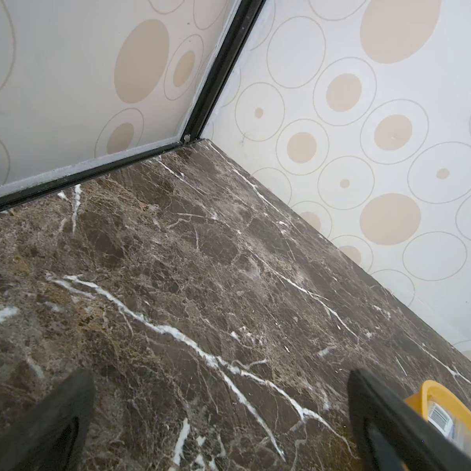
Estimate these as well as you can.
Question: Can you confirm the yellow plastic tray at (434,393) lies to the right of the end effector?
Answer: yes

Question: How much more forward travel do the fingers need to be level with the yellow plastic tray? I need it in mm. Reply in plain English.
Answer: About 114 mm, forward only.

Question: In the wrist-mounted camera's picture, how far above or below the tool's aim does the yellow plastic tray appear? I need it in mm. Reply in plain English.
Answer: 177 mm down relative to the gripper axis.

